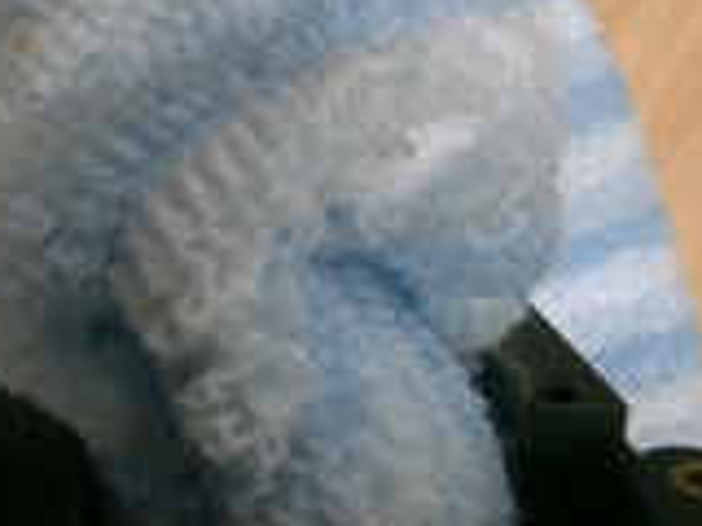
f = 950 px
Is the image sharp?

No, it's rather blurry.

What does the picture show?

A bunched-up, blue and white striped terry cloth fills most of the view, with black gripper parts at the lower edges and a light wood-look surface at the upper right.

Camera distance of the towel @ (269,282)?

6.7 centimetres

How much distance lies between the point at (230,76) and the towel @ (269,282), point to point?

1.6 centimetres

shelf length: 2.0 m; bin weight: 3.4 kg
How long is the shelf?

The shelf is 2.0 m long.

